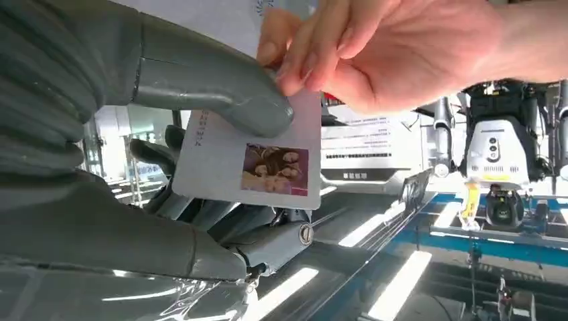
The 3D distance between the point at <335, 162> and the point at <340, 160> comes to 0.191 m.
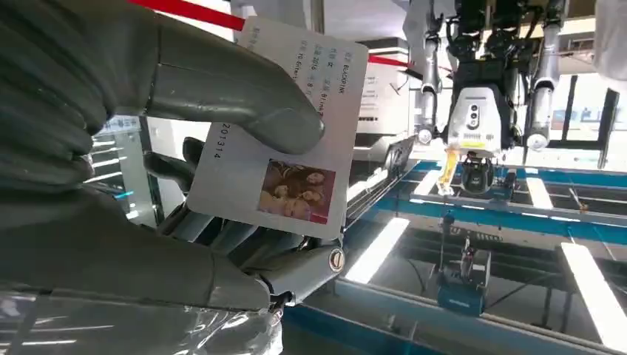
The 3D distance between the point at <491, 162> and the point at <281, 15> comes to 1.520 m.
